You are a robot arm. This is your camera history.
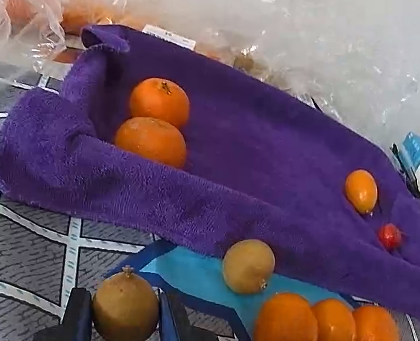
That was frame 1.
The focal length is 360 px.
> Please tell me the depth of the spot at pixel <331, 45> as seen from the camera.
approx. 0.446m
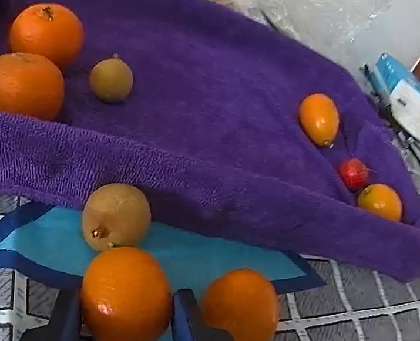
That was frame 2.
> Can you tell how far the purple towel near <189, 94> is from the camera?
approx. 0.232m
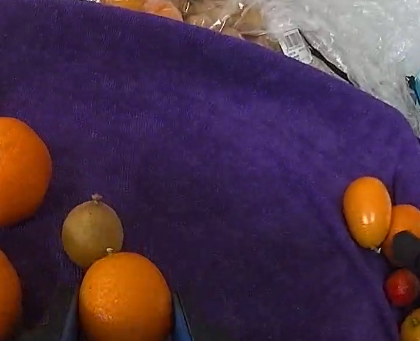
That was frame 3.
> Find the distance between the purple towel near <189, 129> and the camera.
approx. 0.198m
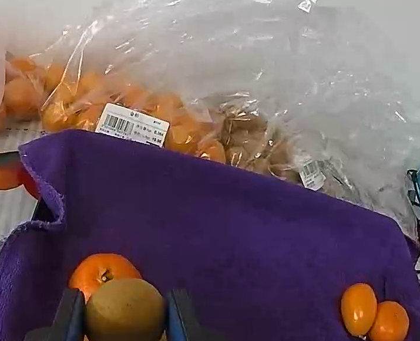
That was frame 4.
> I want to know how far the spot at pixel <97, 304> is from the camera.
approx. 0.100m
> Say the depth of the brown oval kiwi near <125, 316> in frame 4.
approx. 0.099m
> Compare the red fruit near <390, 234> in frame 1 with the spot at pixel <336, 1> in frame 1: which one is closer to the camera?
the red fruit near <390, 234> in frame 1
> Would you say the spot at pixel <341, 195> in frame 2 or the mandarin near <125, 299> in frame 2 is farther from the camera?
the spot at pixel <341, 195> in frame 2
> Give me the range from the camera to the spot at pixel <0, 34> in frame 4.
approx. 0.300m
